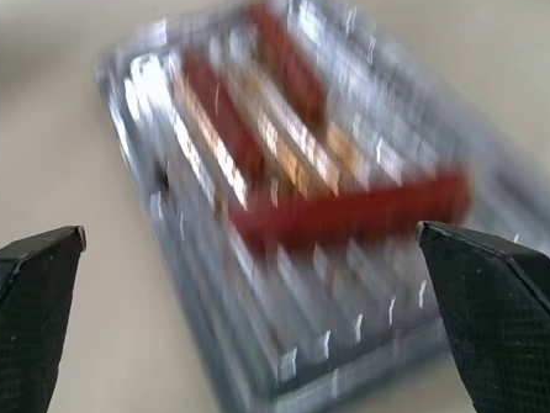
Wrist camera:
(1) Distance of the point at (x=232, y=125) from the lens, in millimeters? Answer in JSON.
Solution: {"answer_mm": 240}
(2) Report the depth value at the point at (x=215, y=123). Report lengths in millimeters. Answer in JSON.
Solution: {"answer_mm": 244}
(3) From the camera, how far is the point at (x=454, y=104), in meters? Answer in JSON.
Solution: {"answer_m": 0.23}
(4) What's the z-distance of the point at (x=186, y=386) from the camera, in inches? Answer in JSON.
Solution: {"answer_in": 7}
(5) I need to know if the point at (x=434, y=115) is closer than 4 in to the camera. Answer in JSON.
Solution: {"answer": false}
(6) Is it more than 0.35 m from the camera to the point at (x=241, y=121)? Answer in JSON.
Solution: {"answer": false}
